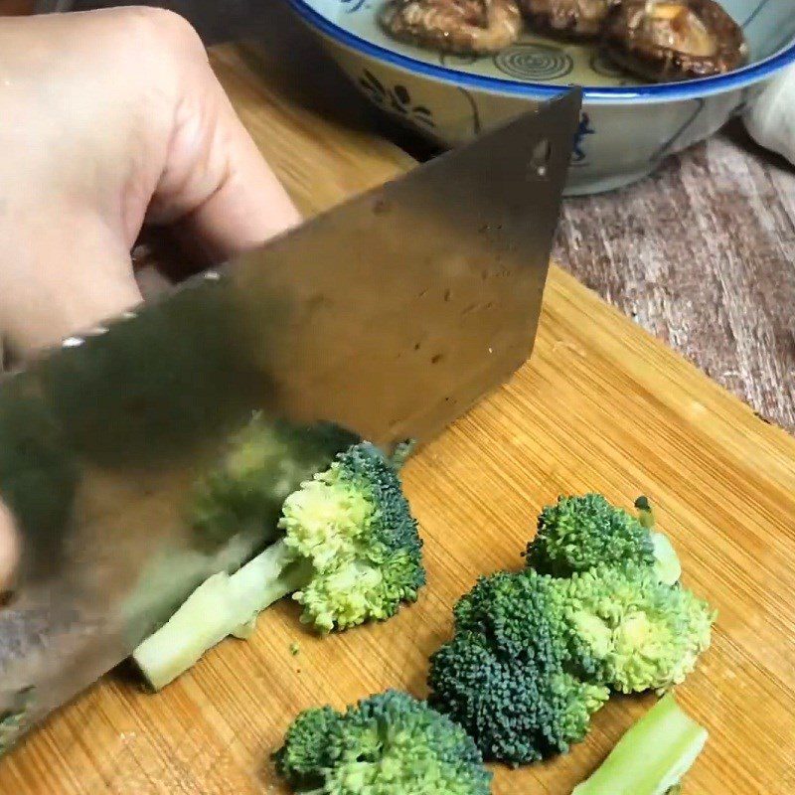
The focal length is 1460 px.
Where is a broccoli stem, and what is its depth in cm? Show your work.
Location: (220, 612)
Edges: (140, 670), (293, 558)
Size in the image = sqrt((293 - 140)**2 + (670 - 558)**2) = 190 px
Actual size ~ 5.0 cm
Depth = focal length * actual size / size in the image = 1460 * 5.0 / 190 = 38.4 cm
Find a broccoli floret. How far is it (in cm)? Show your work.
Location: (308, 563)
Edges: (141, 669), (407, 504)
Size in the image = sqrt((407 - 141)**2 + (669 - 504)**2) = 313 px
Actual size ~ 8.4 cm
Depth = focal length * actual size / size in the image = 1460 * 8.4 / 313 = 39.2 cm
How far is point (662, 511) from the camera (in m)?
0.427
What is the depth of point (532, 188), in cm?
41.6
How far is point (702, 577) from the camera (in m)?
0.412
